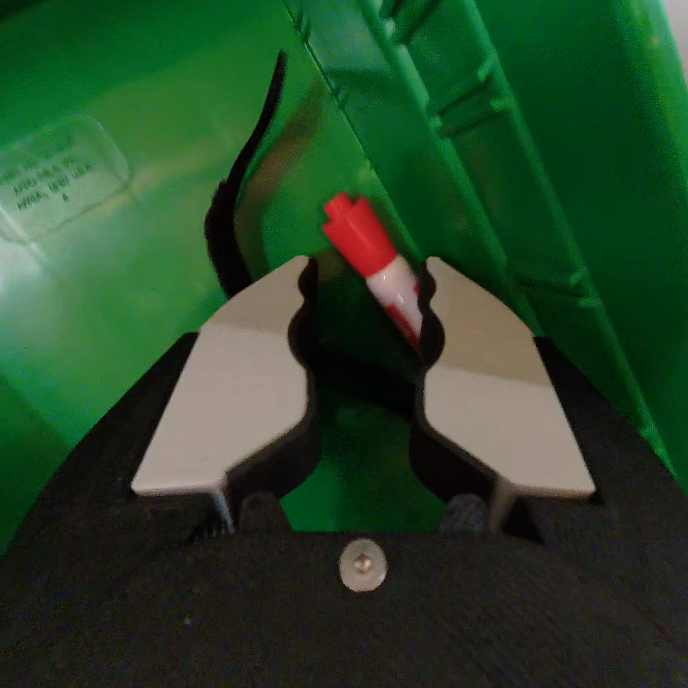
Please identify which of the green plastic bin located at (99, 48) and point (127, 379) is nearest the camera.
The green plastic bin located at (99, 48).

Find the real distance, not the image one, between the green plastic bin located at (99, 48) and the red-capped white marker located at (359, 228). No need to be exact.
10 centimetres.

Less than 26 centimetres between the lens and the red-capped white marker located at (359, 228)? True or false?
True.

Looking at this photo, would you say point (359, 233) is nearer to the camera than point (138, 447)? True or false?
False.

